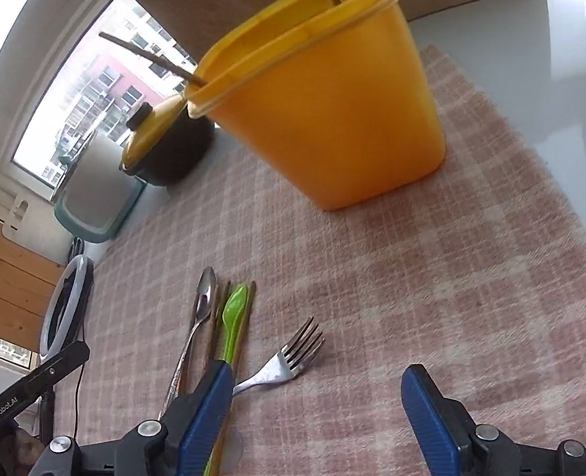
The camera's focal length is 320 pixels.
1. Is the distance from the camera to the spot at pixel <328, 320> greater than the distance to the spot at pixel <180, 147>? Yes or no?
no
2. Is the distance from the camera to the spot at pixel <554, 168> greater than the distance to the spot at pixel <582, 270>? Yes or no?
yes
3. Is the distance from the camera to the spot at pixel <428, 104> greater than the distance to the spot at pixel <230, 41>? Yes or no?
no
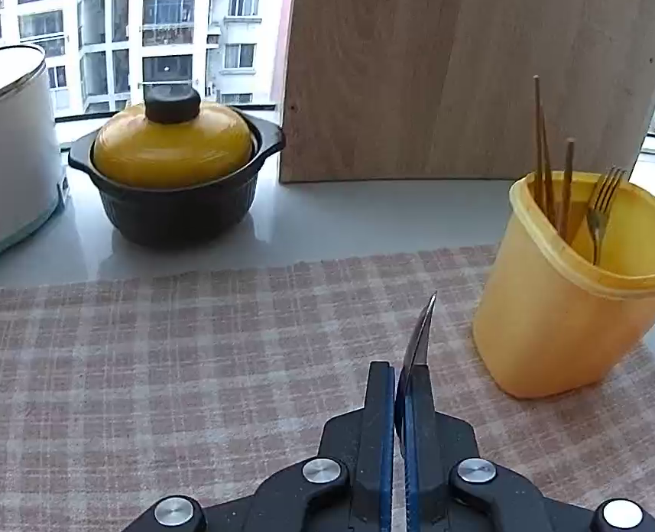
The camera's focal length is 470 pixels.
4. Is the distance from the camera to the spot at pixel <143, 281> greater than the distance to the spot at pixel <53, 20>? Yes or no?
no
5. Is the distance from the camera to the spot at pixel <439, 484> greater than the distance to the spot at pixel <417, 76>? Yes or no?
no
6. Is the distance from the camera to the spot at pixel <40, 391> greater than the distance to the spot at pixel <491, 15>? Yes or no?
no
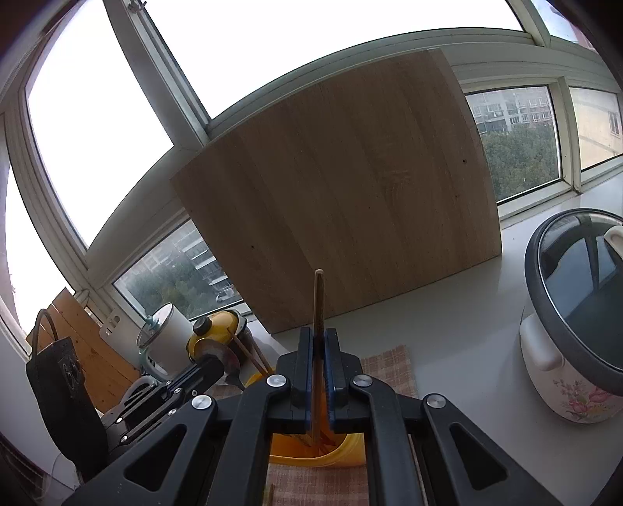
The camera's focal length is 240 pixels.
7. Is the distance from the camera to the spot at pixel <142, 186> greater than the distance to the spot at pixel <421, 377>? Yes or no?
yes
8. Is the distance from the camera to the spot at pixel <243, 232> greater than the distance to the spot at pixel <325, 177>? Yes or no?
yes
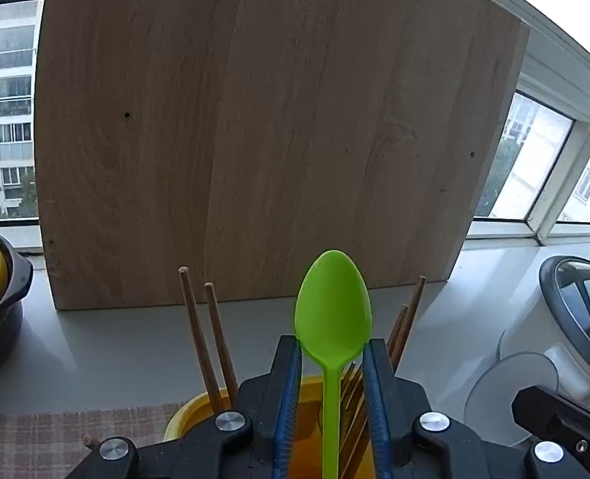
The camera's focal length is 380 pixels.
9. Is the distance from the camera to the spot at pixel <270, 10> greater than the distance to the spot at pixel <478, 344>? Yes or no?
no
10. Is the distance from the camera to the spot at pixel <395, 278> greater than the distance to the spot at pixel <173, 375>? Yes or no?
yes
